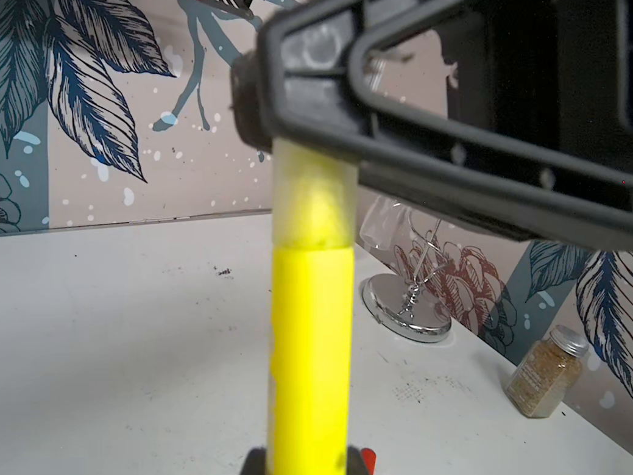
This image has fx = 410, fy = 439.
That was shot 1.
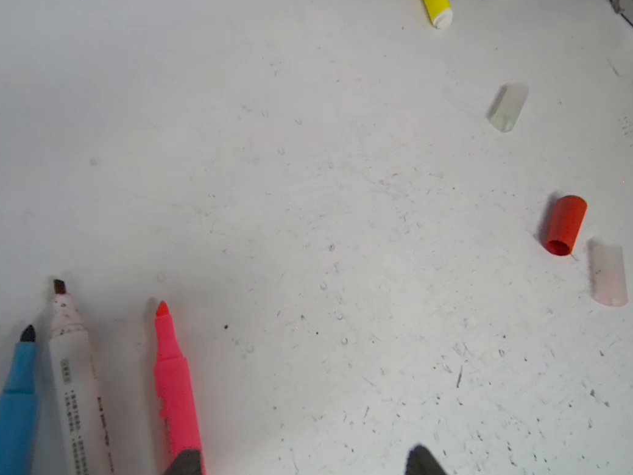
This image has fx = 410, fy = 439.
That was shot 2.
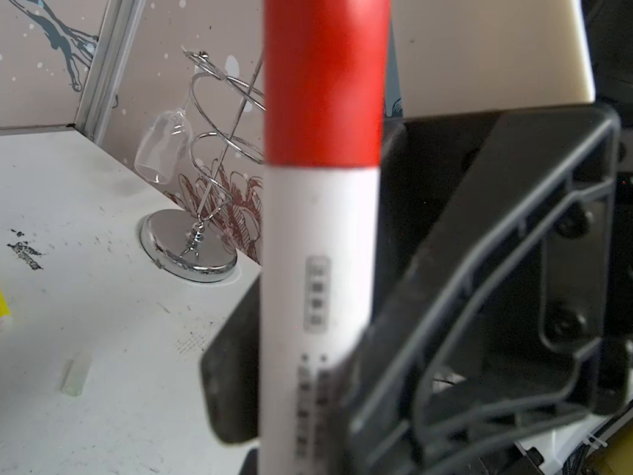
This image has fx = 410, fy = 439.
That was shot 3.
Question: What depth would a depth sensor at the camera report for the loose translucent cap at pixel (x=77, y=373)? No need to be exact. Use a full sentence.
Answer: From the look of it, the loose translucent cap at pixel (x=77, y=373) is 373 millimetres from the camera.

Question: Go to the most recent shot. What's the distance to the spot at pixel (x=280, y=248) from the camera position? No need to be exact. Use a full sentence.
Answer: The depth at the spot at pixel (x=280, y=248) is 51 millimetres.

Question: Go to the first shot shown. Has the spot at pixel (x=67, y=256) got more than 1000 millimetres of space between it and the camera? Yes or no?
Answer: no

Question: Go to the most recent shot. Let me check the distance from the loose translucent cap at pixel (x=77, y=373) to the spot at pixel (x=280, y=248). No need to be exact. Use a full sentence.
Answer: Measured point to point, the loose translucent cap at pixel (x=77, y=373) and the spot at pixel (x=280, y=248) are 406 millimetres apart.

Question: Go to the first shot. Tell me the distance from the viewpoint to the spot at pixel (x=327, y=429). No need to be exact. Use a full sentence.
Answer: The spot at pixel (x=327, y=429) is at a depth of 68 millimetres.

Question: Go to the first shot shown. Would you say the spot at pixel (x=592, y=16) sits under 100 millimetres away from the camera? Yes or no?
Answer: yes

